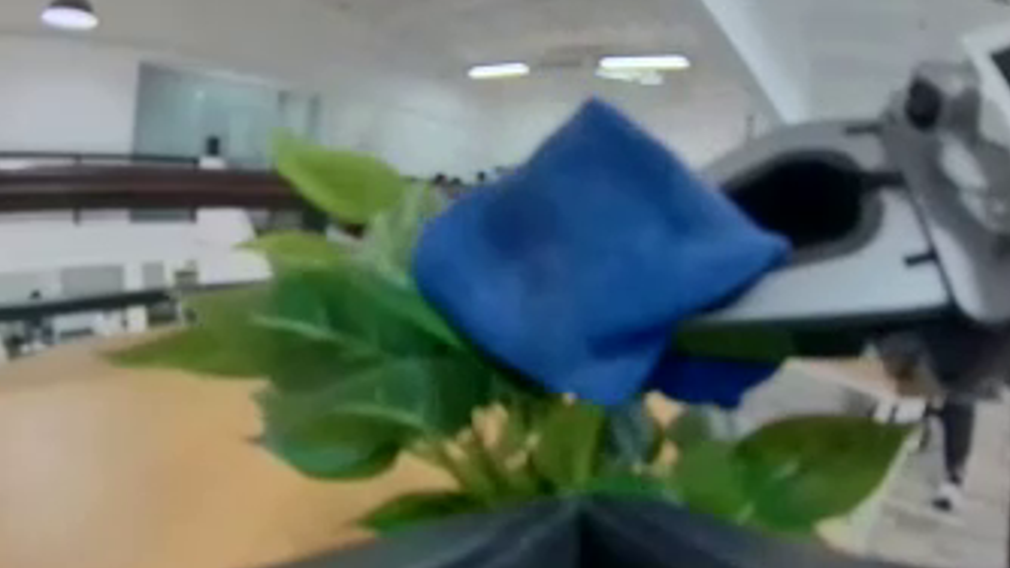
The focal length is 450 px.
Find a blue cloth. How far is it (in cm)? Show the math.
Location: (573, 270)
Edge pixels: (533, 380), (695, 172)
Size in the image = sqrt((695 - 533)^2 + (380 - 172)^2) = 264 px
Real size: about 7.6 cm
Distance from the camera = focal length * real size / size in the image = 450 * 7.6 / 264 = 13.0 cm
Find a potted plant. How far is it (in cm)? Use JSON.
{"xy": [364, 376], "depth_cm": 13.7}
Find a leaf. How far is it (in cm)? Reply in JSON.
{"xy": [358, 194], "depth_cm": 15.0}
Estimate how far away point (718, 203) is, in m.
0.134
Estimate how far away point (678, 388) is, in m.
0.161
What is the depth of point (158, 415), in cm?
39.0
